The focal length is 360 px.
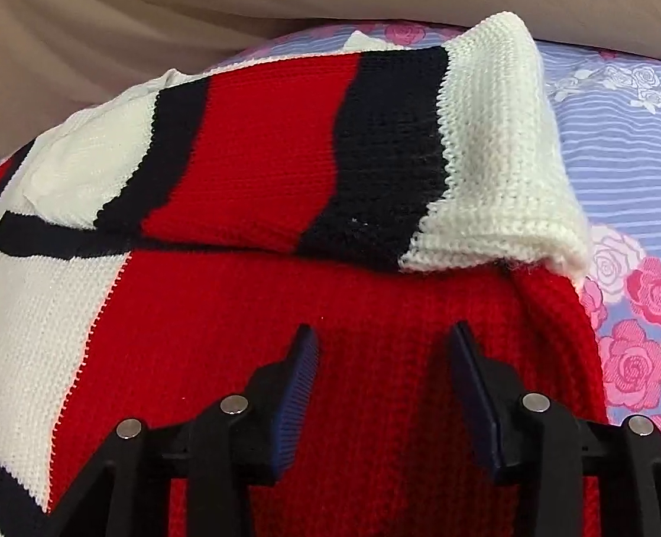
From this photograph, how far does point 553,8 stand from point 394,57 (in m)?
0.15

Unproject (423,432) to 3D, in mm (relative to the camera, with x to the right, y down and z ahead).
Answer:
(27, 52, 104)

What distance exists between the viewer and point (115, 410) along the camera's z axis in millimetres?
130

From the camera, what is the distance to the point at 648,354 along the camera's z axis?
94mm

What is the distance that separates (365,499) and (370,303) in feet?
0.23

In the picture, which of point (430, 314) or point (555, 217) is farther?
point (430, 314)

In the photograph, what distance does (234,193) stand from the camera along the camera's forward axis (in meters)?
0.17

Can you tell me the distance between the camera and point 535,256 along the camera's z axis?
109mm

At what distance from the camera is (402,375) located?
11.6 cm

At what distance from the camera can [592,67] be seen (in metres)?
0.18

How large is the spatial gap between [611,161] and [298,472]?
19.7 cm

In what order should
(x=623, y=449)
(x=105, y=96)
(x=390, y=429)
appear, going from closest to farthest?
(x=623, y=449), (x=390, y=429), (x=105, y=96)

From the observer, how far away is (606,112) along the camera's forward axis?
0.15 metres

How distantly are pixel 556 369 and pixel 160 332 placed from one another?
155 millimetres

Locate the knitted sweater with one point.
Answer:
(275,177)

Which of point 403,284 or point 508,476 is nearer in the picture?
point 508,476

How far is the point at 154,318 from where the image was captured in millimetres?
154

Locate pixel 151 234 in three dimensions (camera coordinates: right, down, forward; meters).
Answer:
(-0.096, -0.016, 0.179)
